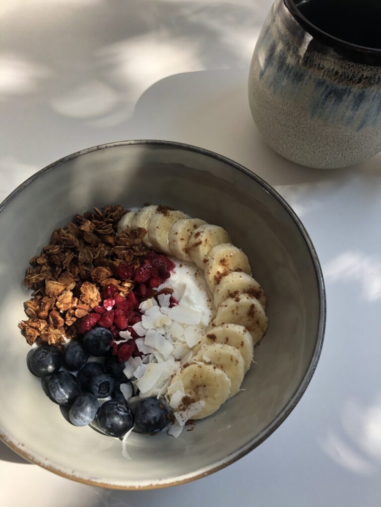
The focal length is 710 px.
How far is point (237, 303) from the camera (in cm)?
38.1
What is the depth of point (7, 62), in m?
0.476
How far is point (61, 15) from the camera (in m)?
0.497
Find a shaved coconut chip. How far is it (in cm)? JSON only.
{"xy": [184, 315], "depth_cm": 39.2}
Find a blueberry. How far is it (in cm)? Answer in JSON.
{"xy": [152, 415], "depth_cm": 35.8}
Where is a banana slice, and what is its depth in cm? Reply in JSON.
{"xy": [205, 386], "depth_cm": 36.5}
